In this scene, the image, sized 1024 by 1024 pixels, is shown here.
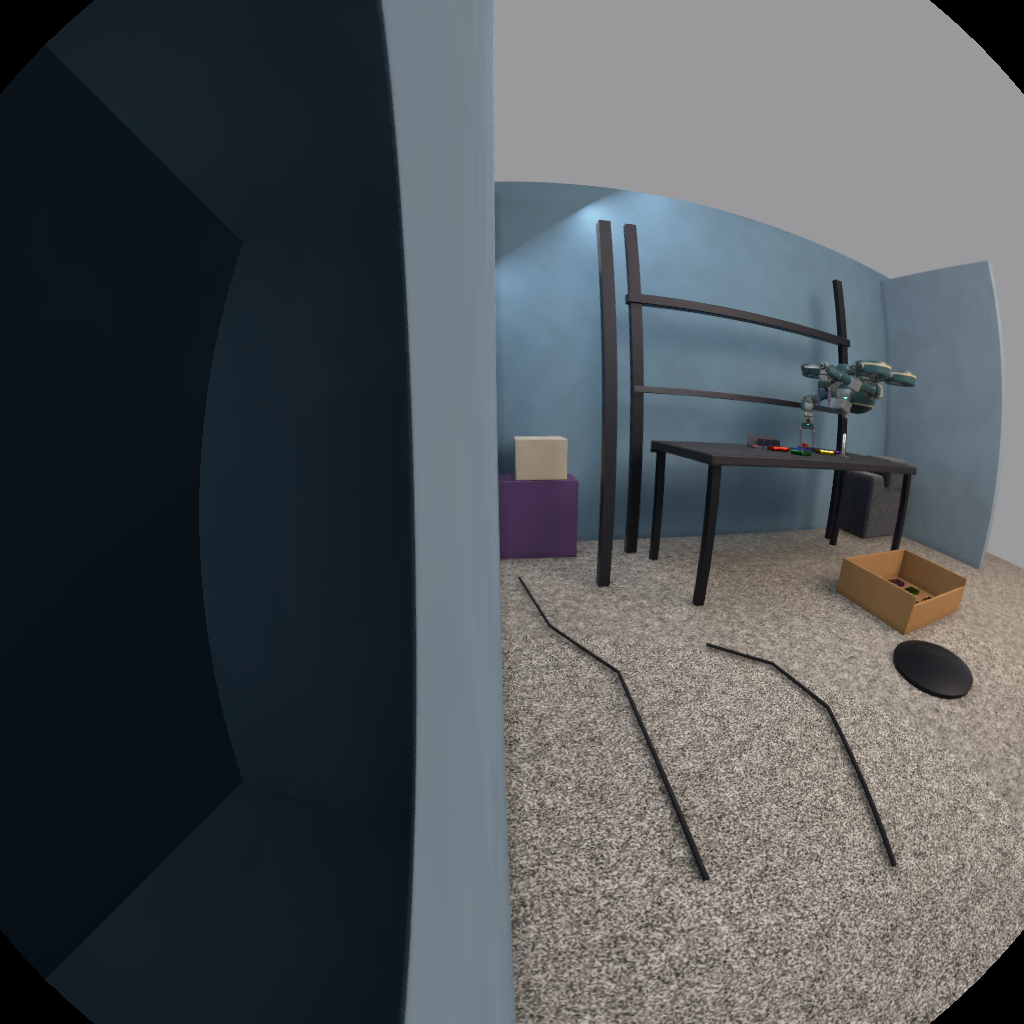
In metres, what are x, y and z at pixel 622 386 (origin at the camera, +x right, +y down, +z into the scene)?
(0.726, -0.824, 2.461)

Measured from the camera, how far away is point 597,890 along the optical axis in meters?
0.529

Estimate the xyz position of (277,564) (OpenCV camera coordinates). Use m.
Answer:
(-0.109, 0.024, 0.162)

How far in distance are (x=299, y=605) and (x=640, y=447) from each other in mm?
2321

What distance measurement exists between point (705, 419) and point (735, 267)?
1236 millimetres

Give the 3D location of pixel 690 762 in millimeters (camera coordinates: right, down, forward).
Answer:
(480, 673, 849)

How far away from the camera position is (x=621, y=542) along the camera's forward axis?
2.660 m

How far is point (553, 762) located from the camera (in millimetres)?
908

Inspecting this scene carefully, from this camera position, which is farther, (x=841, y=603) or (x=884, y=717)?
(x=841, y=603)

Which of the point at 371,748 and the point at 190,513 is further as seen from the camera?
the point at 371,748

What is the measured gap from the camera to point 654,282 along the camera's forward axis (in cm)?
228.2

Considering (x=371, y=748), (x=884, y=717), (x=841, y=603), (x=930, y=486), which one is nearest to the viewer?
(x=371, y=748)

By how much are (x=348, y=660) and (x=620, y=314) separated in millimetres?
2656

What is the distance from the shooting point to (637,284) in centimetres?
203.6

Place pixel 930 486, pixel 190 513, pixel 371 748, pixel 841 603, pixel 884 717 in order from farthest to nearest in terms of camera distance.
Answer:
pixel 930 486
pixel 841 603
pixel 884 717
pixel 371 748
pixel 190 513

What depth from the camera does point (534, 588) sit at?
1993mm

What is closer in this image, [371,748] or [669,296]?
[371,748]

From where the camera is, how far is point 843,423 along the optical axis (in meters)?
2.275

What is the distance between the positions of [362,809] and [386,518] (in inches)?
9.79

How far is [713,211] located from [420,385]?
3440 mm

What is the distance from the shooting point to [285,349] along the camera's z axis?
0.163 meters

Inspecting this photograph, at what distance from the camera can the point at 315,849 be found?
5.49 inches

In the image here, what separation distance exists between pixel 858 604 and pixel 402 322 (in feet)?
7.627
